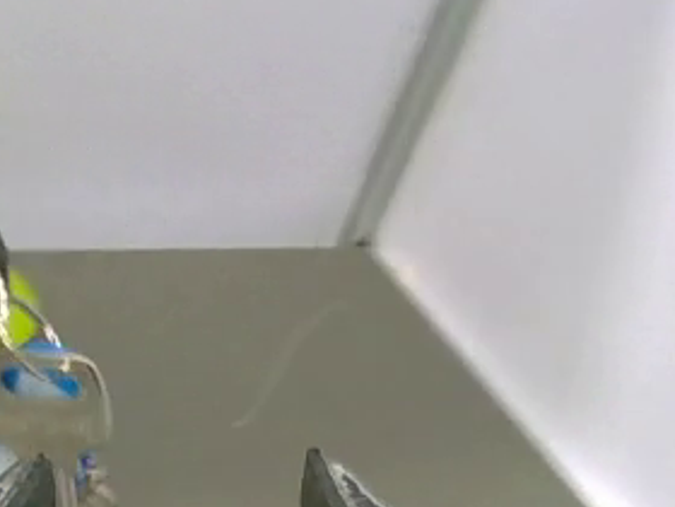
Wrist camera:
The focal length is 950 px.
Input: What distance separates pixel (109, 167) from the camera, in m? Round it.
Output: Approximately 0.86 m
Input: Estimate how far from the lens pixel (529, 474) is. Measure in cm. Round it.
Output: Approximately 81 cm
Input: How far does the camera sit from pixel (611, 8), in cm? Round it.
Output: Approximately 83 cm
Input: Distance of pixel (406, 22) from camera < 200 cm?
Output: Yep
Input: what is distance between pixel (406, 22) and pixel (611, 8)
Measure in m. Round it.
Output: Approximately 0.20 m
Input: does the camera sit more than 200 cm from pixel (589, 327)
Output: Nope
